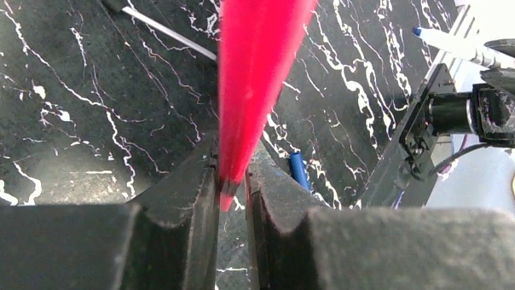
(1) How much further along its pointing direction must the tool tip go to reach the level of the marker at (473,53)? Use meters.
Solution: 0.056 meters
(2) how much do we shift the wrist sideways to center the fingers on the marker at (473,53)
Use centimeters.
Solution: 12.5 centimeters right
